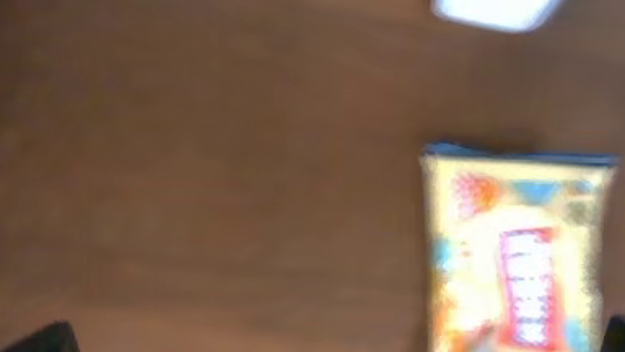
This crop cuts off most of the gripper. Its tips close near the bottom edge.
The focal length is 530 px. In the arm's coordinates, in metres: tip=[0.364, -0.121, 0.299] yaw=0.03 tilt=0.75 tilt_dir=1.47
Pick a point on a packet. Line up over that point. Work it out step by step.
Packet: pixel (515, 206)
Spot straight below the gripper: (291, 322)
Error right in the picture ~ 0.168 m
Error up in the picture ~ 0.087 m
Picture right, in the arm's axes = (cos(yaw), sin(yaw)) = (cos(0.03), sin(0.03)) = (1.000, 0.030)
Picture up, in the arm's axes = (-sin(yaw), cos(yaw)) = (-0.030, 1.000)
Move = error right * picture right + error up * picture up = 0.168 * (1.000, 0.030) + 0.087 * (-0.030, 1.000) = (0.165, 0.092) m
Goal = tip + move = (0.364, -0.121) + (0.165, 0.092) = (0.529, -0.029) m
Distance to move = sqrt(0.165**2 + 0.092**2) = 0.189 m
Lined up before the move (within 0.02 m)? 0.189 >= 0.02, so no
